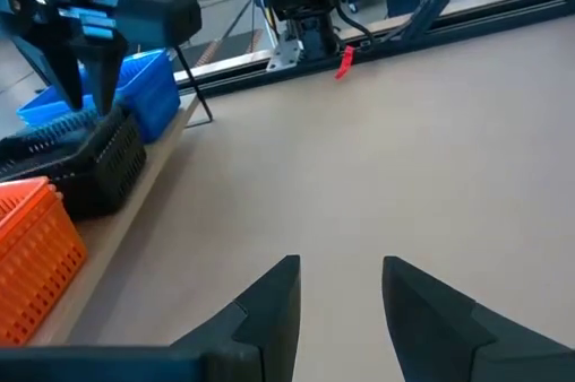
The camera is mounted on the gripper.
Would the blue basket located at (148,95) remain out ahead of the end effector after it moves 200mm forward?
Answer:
yes
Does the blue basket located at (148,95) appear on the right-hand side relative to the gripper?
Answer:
no
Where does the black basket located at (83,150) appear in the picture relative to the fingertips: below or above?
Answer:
above
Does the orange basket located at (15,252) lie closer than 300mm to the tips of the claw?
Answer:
yes
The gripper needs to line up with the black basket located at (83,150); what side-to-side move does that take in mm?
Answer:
left 200mm
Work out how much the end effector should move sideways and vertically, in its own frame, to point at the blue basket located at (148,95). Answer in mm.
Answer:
left 191mm, up 33mm
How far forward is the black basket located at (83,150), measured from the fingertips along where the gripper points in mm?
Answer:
approximately 206mm
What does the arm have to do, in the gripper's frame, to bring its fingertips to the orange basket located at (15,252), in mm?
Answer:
left 204mm, down 54mm, forward 116mm
